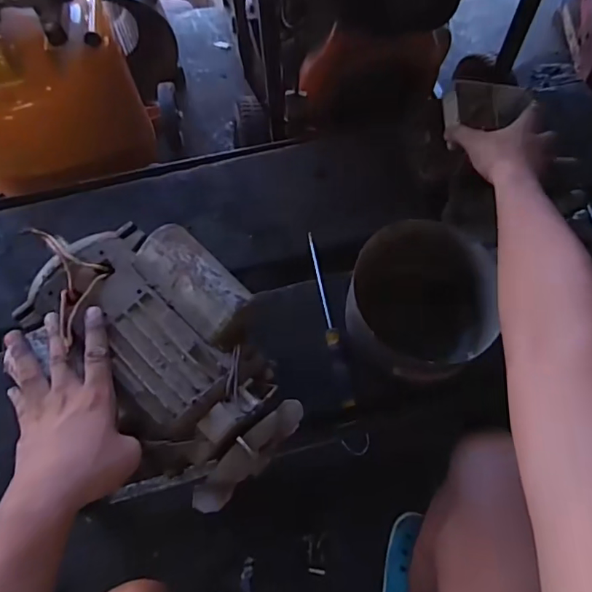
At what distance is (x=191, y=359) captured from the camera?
1.548ft

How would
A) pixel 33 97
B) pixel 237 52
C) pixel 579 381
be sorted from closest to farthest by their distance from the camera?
pixel 579 381
pixel 33 97
pixel 237 52

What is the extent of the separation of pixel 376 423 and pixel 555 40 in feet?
3.808

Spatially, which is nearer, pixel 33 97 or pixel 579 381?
pixel 579 381

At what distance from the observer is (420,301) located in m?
0.579

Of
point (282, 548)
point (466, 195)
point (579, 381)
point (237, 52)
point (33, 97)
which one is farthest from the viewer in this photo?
point (237, 52)

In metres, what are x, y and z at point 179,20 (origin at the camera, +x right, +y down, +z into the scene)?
(-0.327, -0.777, 1.359)

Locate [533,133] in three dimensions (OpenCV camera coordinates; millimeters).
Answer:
(300, -206, 598)

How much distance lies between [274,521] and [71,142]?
2.571 ft

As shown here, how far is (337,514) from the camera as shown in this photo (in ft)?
3.027

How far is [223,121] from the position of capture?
1.239 metres

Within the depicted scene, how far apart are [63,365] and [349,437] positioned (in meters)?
0.634

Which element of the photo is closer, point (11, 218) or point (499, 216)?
point (499, 216)

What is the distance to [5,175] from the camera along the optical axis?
863 mm

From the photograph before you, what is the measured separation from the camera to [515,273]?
0.447 meters

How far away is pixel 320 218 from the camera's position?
74.2cm

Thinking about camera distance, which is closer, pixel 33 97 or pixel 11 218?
pixel 11 218

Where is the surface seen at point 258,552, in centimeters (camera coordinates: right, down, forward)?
(-6.5, 45.5, 88.7)

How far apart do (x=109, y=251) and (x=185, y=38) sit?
105.9 cm

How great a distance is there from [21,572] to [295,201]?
0.540 metres

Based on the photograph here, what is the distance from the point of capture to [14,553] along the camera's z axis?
33.7 centimetres

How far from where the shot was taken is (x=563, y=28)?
1.269m

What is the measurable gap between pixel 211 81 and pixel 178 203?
0.697 m
